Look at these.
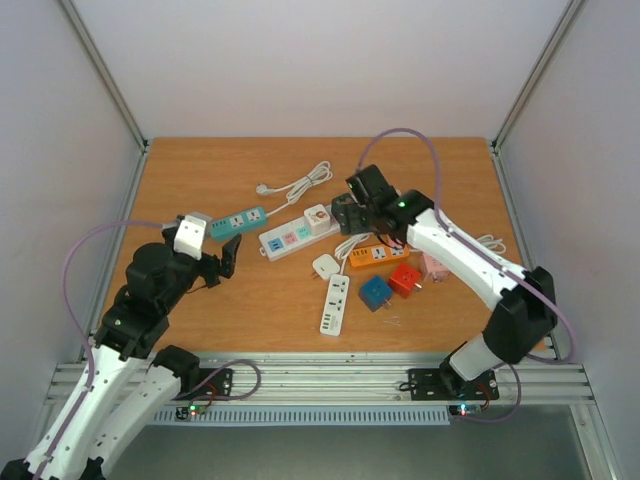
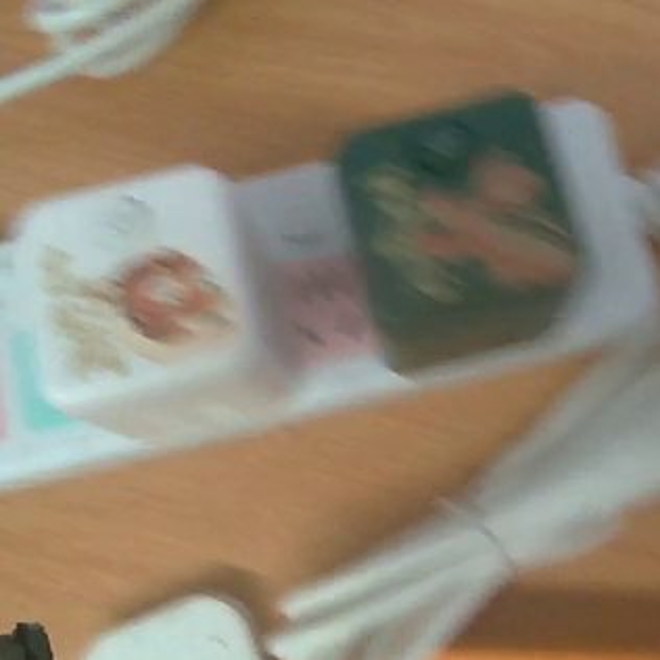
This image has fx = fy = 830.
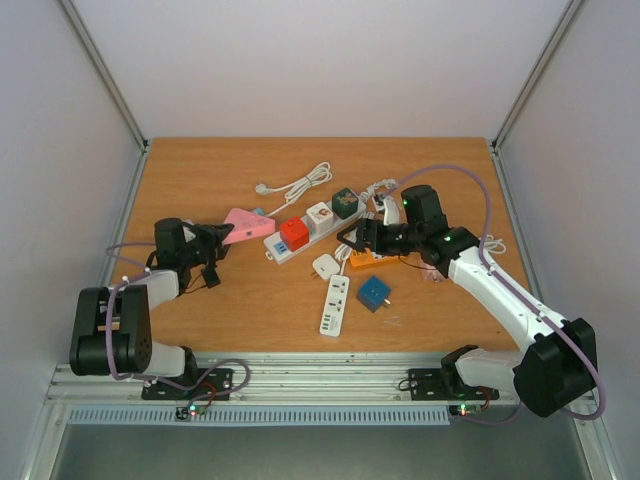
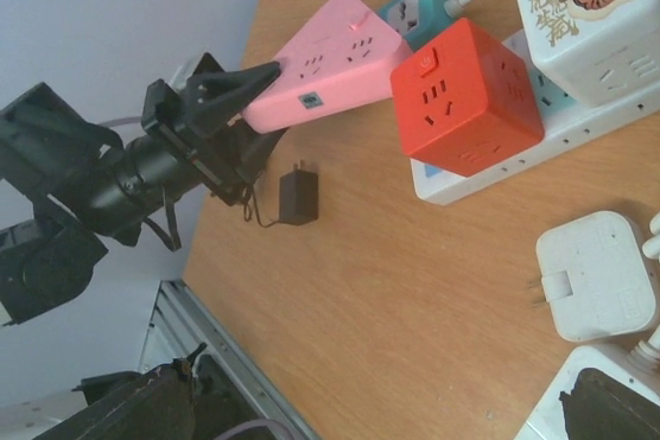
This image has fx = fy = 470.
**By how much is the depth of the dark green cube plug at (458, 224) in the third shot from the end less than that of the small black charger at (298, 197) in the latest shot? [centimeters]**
25.4

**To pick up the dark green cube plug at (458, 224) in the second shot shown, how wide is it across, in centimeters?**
5.3

